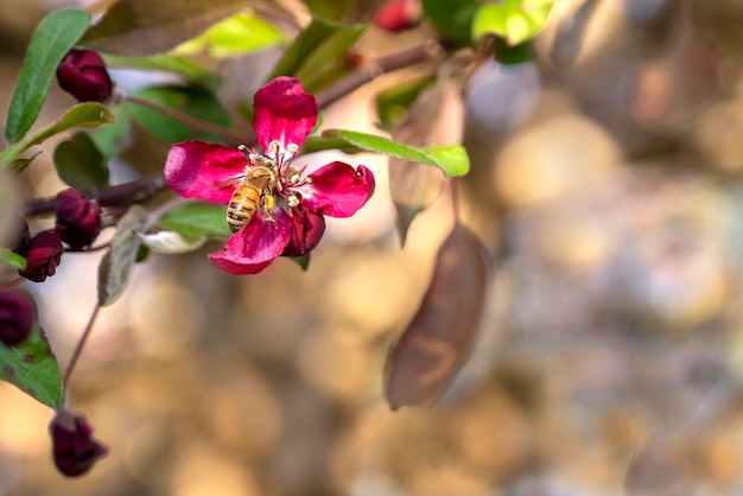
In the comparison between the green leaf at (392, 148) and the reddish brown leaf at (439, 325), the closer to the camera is the green leaf.
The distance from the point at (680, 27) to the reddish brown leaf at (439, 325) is 0.11 m.
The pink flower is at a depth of 0.19 m.
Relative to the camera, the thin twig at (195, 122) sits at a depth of 0.22 m.
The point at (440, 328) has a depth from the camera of 0.24 m.
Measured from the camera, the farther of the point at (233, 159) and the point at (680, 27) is the point at (680, 27).
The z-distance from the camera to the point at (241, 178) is 0.19 m.
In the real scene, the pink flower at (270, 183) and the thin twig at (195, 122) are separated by 0.04 m, point to point.
